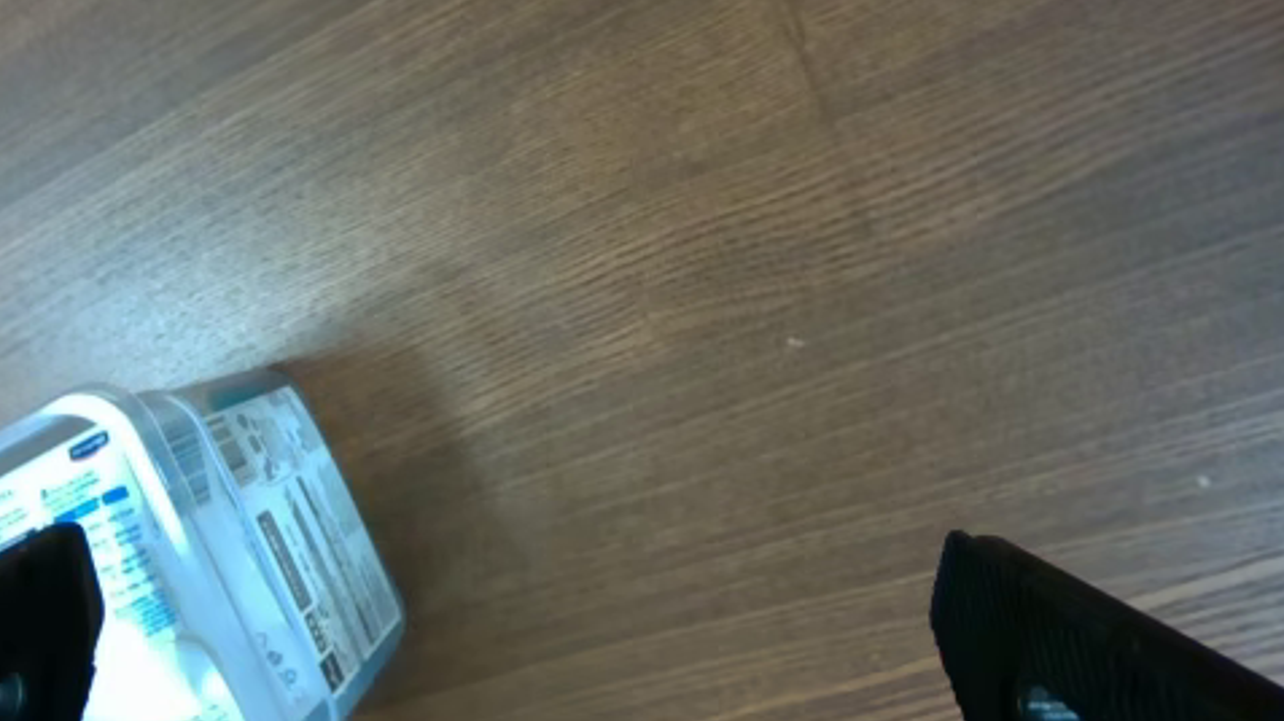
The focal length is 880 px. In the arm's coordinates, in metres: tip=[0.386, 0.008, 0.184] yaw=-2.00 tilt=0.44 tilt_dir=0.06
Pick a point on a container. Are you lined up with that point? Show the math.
Container: pixel (251, 633)
Going straight down, the gripper lands at: (674, 334)
Offset right in the picture ≈ -0.106 m
Offset up in the picture ≈ -0.074 m
Picture right, in the arm's axes = (cos(yaw), sin(yaw)) = (cos(-2.00), sin(-2.00)) = (-0.416, -0.909)
Picture up, in the arm's axes = (-sin(yaw), cos(yaw)) = (0.909, -0.416)
Move = offset right × picture right + offset up × picture up = -0.106 × (-0.416, -0.909) + (-0.074) × (0.909, -0.416) = (-0.023, 0.127) m
Target = tip + move = (0.386, 0.008) + (-0.023, 0.127) = (0.363, 0.135) m
Distance to move = √((-0.023)² + 0.127²) = 0.129 m
Lined up (within 0.02 m)? 0.129 ≥ 0.02, so no
